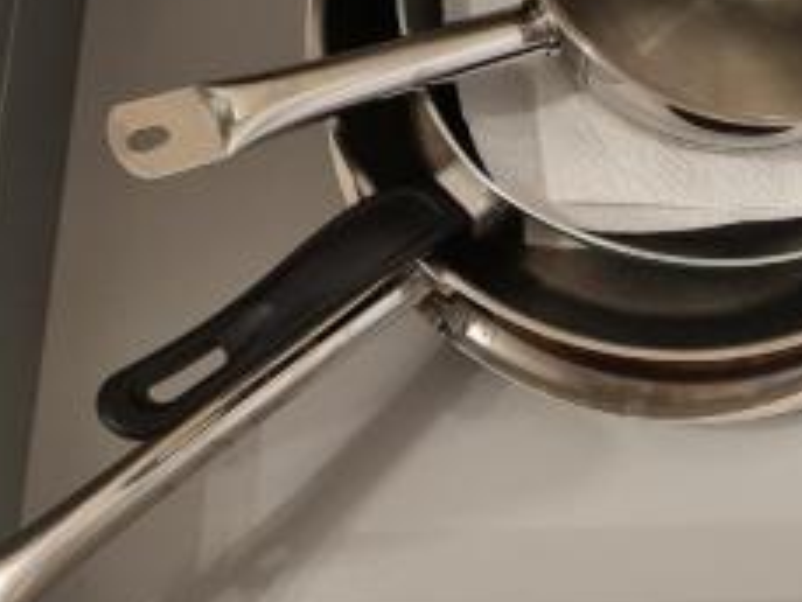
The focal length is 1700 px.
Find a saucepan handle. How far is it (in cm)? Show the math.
Position in the image: (306, 92)
Edges: (110, 148), (551, 26)
Apparent size = sqrt((551 - 110)**2 + (148 - 26)**2) = 458 px
True size ~ 15.2 cm
Depth = focal length * true size / apparent size = 1700 * 15.2 / 458 = 56.4 cm
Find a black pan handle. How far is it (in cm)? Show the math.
Position in the image: (278, 309)
Edges: (106, 425), (446, 197)
Apparent size = sqrt((446 - 106)**2 + (425 - 197)**2) = 409 px
True size ~ 13.9 cm
Depth = focal length * true size / apparent size = 1700 * 13.9 / 409 = 57.8 cm
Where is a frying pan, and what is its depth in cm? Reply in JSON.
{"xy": [478, 334], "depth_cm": 65.1}
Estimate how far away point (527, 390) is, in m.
0.669
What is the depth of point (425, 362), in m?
0.672
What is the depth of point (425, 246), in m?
0.600
